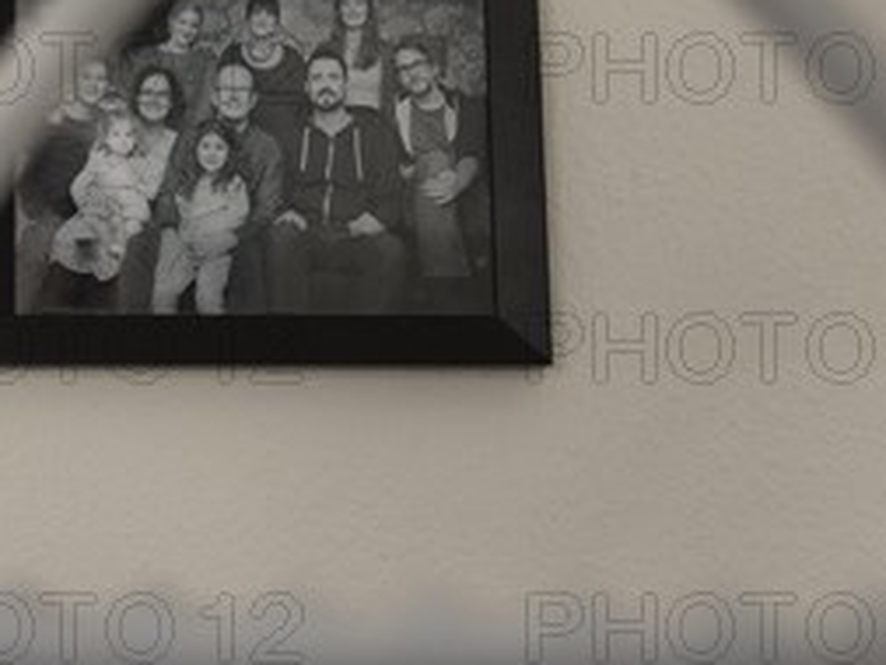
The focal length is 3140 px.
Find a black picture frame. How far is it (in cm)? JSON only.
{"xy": [267, 334], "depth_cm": 148.0}
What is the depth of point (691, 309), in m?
1.497
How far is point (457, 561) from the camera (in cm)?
147.4
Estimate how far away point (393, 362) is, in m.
1.479
